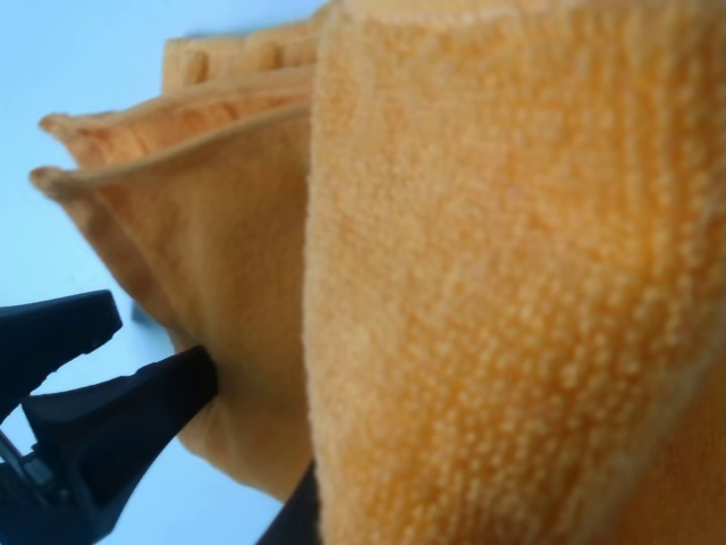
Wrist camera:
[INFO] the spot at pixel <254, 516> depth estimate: 27.0cm.
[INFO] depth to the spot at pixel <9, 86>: 29.6cm.
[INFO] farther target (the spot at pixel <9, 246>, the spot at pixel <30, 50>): The spot at pixel <9, 246>.
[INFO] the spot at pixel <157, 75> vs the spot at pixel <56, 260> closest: The spot at pixel <157, 75>.
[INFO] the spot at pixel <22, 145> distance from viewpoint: 30.3cm.
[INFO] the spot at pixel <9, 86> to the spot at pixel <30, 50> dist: 2.6cm.
